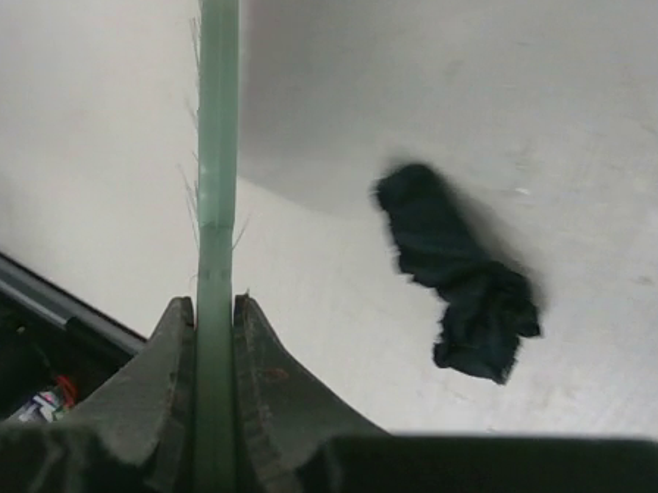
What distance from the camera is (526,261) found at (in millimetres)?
268

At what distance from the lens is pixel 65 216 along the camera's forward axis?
0.393m

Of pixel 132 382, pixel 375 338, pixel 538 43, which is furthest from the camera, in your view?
pixel 375 338

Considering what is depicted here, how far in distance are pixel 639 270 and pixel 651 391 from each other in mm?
54

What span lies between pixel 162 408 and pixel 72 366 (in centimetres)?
43.4

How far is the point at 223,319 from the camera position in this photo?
0.117m

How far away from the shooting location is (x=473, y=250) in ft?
0.854

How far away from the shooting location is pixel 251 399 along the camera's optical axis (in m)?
0.084

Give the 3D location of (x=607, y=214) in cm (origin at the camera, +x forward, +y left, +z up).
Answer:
(24.6, -9.8, 1.2)

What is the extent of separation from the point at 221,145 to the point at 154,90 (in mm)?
204

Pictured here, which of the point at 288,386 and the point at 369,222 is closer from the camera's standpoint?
the point at 288,386

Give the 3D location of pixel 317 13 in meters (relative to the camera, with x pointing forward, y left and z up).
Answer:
(0.256, 0.005, 0.094)

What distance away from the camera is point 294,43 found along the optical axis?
0.874 feet

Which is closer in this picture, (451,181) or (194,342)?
(194,342)

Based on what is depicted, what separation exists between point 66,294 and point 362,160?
0.268 m

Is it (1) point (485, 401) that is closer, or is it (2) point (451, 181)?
(2) point (451, 181)

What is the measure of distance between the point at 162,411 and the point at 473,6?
0.651 ft

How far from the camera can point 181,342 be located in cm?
10.5

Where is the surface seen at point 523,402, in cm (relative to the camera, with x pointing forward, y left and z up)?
(30.1, -8.4, -6.9)

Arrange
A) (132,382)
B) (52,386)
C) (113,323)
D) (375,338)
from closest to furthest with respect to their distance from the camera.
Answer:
(132,382), (375,338), (113,323), (52,386)

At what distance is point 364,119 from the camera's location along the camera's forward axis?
0.269 m

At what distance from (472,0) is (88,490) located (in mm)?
230

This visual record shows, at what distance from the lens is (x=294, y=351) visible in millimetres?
352
